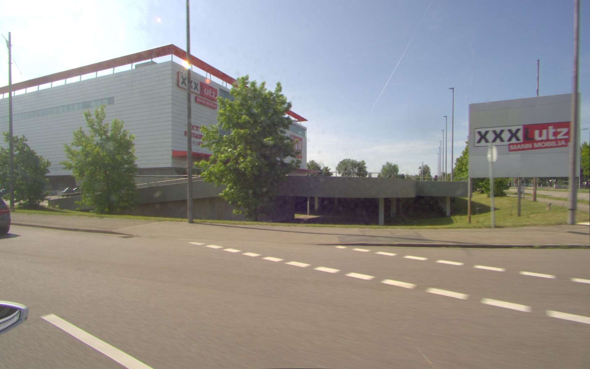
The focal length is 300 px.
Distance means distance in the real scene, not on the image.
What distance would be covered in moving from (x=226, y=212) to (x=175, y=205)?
16.9 ft

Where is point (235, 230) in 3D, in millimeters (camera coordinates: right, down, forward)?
(-2172, 1410, 10974)

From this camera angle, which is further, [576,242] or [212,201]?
[212,201]

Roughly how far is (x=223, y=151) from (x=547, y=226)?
15232 millimetres

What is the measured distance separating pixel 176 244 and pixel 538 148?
1864cm

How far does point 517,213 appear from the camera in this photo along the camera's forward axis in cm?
1928

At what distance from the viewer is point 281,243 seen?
872 centimetres

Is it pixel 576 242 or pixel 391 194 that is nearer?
pixel 576 242

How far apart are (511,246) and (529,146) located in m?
11.8

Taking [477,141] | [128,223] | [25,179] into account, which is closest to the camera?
[128,223]

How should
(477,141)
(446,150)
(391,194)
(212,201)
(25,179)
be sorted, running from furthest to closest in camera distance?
(446,150) > (25,179) > (212,201) > (391,194) > (477,141)

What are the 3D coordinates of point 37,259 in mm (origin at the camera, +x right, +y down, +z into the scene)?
(-5670, 1459, 6623)

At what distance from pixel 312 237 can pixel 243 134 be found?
762cm

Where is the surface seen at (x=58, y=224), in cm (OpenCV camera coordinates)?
(-987, 138, 1259)

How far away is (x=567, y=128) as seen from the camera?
1579 centimetres

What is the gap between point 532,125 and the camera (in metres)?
16.4

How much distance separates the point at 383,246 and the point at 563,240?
5354 mm

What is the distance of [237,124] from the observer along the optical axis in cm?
1606

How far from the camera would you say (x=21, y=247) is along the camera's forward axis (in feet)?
26.2

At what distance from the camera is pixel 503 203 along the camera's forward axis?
90.8 feet

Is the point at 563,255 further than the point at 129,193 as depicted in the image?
No

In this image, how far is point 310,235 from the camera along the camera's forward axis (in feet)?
32.4

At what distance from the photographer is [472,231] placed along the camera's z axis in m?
9.98
